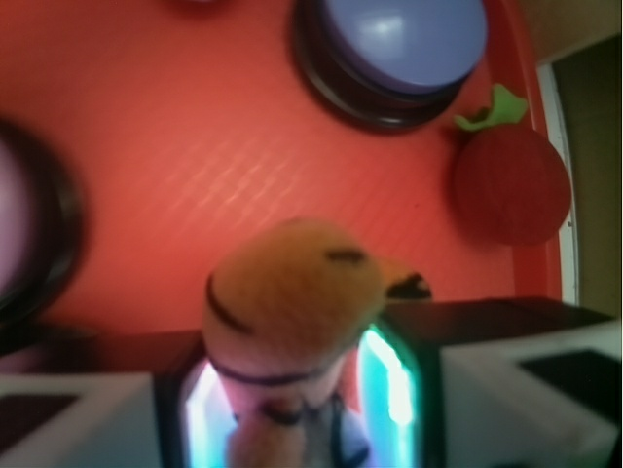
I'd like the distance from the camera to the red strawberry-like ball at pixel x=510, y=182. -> 12.4 cm
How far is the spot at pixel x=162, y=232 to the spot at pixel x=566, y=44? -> 20.3 cm
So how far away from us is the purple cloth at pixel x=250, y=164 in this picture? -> No purple cloth in view, so I can't say.
